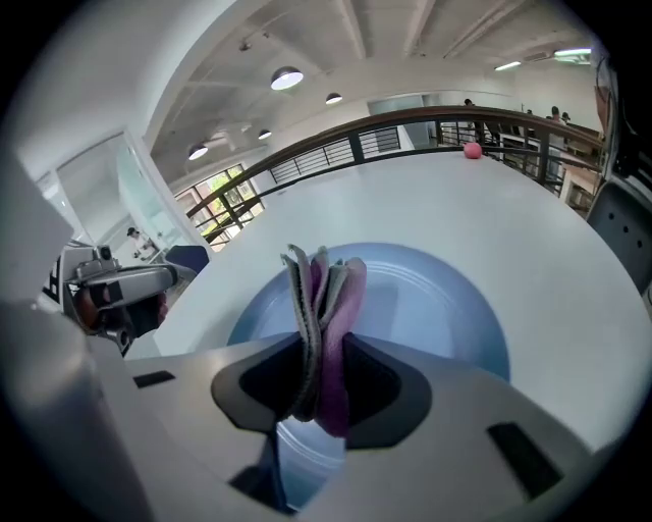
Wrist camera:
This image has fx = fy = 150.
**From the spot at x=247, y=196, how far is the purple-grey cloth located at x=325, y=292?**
Around 692.7 cm.

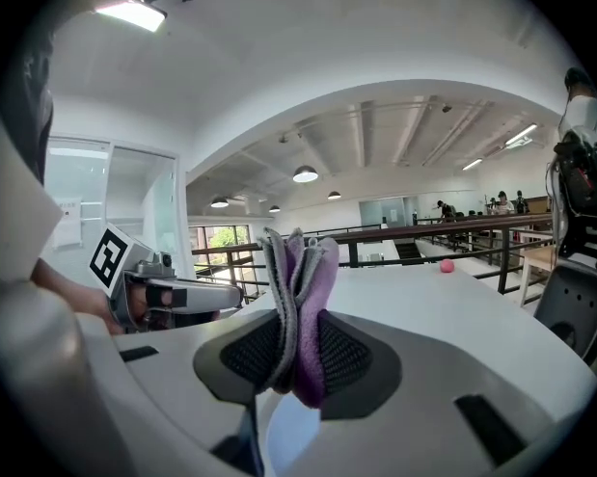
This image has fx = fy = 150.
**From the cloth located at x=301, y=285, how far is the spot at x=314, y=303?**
Around 1.5 cm.

